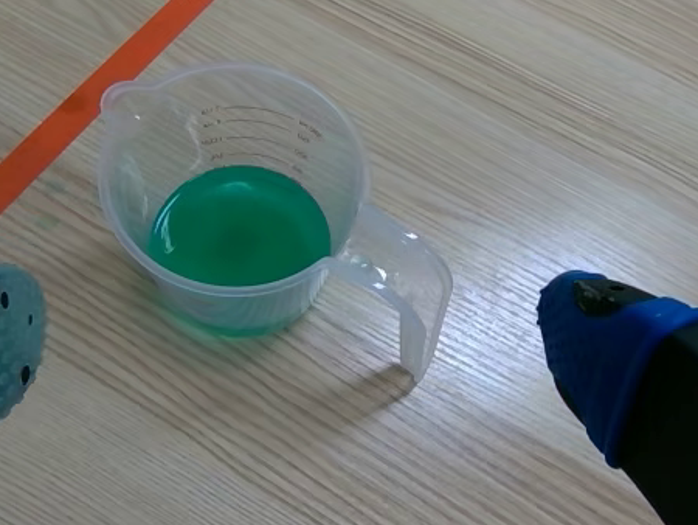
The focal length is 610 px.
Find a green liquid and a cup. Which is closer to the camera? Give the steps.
Green liquid: at (239, 225), depth: about 27.2 cm
Cup: at (194, 123), depth: about 24.0 cm
Comparison: 24.0 < 27.2
Closer to the camera: cup
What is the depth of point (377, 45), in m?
0.355
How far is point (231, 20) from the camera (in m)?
0.350
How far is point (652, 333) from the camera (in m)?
0.084
